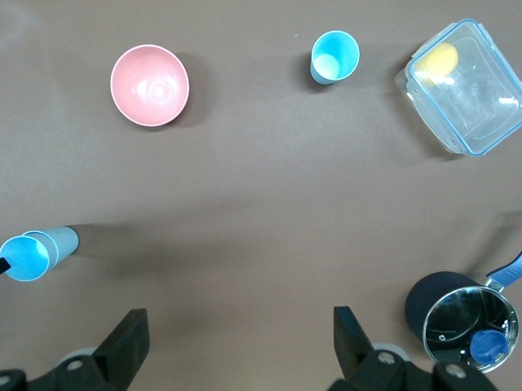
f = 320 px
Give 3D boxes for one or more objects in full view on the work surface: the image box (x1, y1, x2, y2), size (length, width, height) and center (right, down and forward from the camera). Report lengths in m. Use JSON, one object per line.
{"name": "pink bowl", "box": [110, 45, 189, 126], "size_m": [0.132, 0.130, 0.044], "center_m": [-0.194, -0.194, 0.565]}

